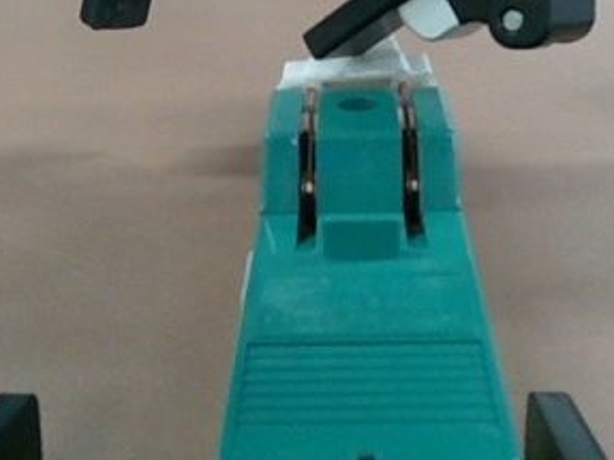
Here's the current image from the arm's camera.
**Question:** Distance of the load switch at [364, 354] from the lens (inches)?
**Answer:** roughly 5.6 inches

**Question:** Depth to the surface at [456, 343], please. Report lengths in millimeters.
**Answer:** roughly 142 millimeters

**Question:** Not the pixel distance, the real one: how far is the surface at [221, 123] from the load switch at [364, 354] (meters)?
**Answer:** roughly 0.180 meters

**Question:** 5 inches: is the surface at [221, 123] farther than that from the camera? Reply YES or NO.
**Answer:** YES

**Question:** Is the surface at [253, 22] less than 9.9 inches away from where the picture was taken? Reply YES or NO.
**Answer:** NO

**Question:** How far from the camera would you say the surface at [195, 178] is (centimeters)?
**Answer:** roughly 26.8 centimeters

